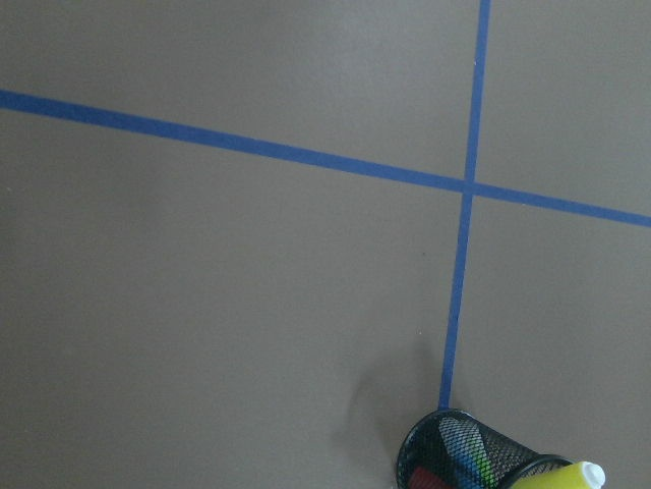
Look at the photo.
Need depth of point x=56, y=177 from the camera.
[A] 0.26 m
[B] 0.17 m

A

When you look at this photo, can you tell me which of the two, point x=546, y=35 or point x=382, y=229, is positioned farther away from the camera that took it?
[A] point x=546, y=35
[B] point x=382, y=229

A

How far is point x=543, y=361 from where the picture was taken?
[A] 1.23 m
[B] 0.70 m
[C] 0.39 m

C

